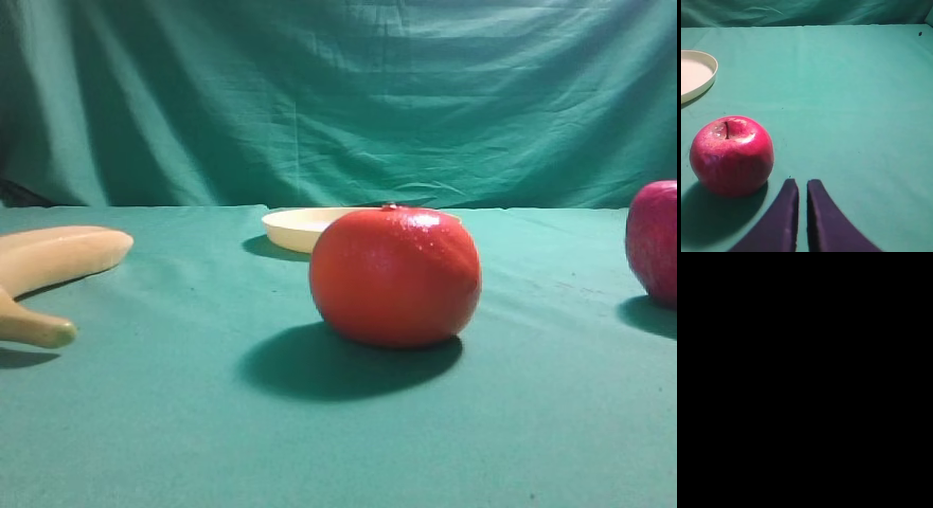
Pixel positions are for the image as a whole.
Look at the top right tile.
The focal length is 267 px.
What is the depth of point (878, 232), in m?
0.24
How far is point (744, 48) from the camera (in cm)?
57.5
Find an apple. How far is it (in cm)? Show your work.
Pixel: (732, 154)
Opposite edges: (689, 155), (773, 155)
Size in the image = 773 − 689 = 84 px
Physical size ≈ 7.4 cm
Distance from the camera = focal length × physical size / size in the image = 267 × 7.4 / 84 = 23.5 cm
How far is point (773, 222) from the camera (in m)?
0.08
